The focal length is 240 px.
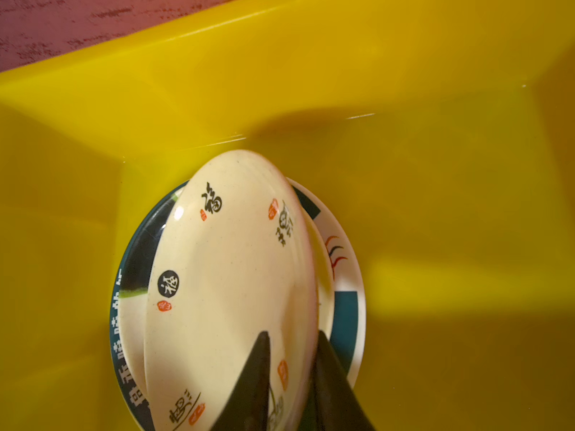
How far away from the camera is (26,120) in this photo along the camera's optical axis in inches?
6.18

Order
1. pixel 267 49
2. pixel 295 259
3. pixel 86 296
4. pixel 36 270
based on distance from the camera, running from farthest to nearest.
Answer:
1. pixel 86 296
2. pixel 36 270
3. pixel 267 49
4. pixel 295 259

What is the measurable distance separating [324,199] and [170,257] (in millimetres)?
117

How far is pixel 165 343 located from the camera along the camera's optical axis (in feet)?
0.50

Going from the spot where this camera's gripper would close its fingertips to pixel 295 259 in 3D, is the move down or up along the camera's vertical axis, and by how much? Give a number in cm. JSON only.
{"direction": "up", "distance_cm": 3.3}

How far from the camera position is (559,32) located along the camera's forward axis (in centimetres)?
13.0

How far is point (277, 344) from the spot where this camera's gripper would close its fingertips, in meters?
0.006

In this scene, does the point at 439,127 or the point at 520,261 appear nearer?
the point at 520,261

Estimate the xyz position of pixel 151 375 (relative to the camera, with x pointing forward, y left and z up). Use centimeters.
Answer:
(14.8, 8.3, -9.1)

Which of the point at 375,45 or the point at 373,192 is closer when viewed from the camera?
the point at 375,45

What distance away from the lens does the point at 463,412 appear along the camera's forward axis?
0.14 m

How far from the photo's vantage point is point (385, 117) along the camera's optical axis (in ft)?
0.61

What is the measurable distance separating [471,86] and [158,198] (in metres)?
0.26

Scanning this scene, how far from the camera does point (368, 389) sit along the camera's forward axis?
15.3 cm

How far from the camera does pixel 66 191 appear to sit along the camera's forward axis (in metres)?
0.18

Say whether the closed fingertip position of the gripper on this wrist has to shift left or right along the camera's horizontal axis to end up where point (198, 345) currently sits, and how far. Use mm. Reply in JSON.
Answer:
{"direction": "left", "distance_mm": 52}

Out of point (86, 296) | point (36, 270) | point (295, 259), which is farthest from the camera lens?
point (86, 296)

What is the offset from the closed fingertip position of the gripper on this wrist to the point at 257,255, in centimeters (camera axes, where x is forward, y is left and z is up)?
(2.7, 1.6, 3.0)

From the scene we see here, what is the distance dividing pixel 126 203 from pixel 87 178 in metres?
0.03

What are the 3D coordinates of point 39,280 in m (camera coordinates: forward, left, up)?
(0.157, 0.162, -0.039)

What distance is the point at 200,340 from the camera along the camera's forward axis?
0.463 feet

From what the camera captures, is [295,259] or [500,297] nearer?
[295,259]

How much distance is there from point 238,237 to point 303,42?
0.347ft

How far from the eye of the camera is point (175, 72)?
0.14 metres

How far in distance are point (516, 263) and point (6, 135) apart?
32.7cm

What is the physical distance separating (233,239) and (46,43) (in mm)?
265

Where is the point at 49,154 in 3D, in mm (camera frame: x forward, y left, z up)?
(169, 168, 40)
